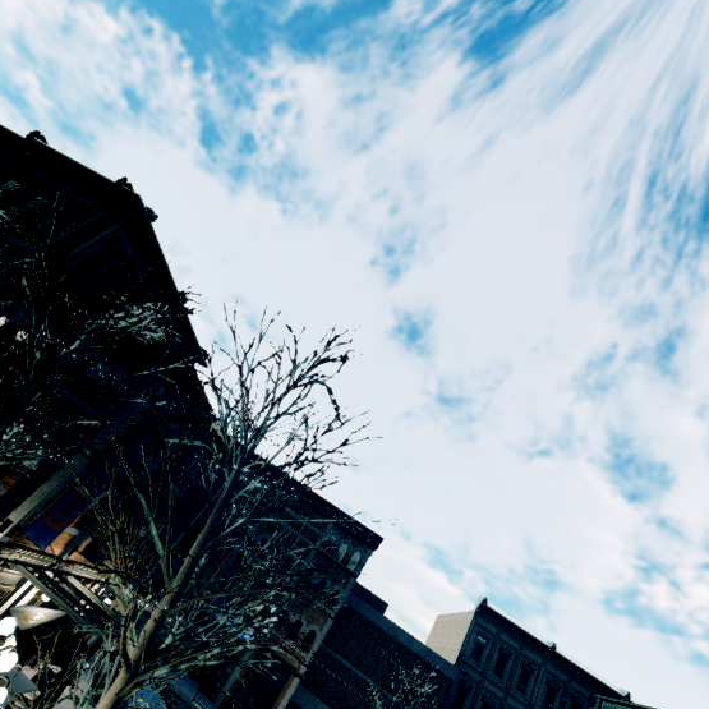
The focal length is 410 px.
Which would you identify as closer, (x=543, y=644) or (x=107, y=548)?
(x=107, y=548)

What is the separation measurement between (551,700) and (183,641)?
29884 millimetres

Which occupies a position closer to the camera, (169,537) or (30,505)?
(169,537)

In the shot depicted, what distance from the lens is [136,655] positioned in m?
5.82

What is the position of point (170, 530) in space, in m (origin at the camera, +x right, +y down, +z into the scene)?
(-2.83, 2.75, 6.20)

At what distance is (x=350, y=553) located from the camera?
2549 centimetres

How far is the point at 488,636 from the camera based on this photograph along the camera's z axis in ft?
86.2

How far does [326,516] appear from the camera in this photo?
2665 cm

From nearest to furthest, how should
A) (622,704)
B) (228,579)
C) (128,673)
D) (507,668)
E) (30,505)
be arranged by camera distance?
1. (128,673)
2. (228,579)
3. (30,505)
4. (622,704)
5. (507,668)

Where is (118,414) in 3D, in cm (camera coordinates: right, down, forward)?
(-673, 180, 1171)

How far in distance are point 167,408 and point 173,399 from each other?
12.6 inches

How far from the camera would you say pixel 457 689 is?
2459 centimetres

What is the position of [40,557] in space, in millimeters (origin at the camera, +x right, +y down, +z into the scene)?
(-8884, 5826, 11443)

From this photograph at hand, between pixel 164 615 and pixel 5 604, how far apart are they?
9344 millimetres

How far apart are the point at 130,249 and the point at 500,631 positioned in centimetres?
3145

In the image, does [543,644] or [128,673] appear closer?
[128,673]

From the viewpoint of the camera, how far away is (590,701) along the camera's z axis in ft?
80.7

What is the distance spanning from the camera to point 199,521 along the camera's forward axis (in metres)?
24.6

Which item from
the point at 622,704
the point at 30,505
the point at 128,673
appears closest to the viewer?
the point at 128,673

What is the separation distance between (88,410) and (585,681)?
32.9 metres

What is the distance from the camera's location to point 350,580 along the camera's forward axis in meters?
24.5

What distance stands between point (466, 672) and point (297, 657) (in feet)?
37.4

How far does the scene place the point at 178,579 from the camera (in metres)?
6.28
